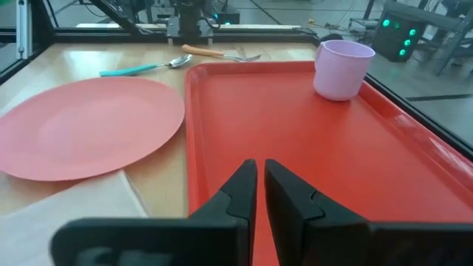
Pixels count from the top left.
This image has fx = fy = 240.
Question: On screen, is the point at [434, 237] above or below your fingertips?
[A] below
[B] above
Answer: A

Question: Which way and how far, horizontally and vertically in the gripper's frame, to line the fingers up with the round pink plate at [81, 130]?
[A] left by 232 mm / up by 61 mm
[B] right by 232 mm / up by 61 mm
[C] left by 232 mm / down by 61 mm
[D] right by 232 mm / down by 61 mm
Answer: C

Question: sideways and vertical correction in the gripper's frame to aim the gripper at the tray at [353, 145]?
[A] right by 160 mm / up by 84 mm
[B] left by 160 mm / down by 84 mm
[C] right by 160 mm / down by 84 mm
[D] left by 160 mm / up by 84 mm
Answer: C

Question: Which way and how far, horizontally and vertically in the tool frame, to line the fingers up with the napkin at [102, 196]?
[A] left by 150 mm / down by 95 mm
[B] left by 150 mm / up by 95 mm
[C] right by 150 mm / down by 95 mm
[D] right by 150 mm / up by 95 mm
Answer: A

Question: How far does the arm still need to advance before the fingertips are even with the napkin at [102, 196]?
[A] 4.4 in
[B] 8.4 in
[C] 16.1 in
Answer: A

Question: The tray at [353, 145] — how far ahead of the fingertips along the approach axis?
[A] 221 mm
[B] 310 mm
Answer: A

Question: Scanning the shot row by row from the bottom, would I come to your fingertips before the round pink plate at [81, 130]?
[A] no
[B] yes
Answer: B

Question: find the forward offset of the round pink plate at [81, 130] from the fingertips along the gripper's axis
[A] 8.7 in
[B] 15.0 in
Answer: A

